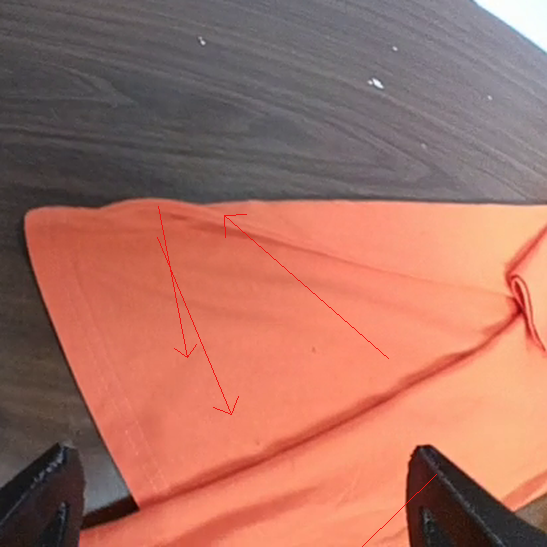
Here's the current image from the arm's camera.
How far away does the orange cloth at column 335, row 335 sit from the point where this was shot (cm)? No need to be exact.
Approx. 23 cm.
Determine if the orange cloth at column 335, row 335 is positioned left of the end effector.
No.
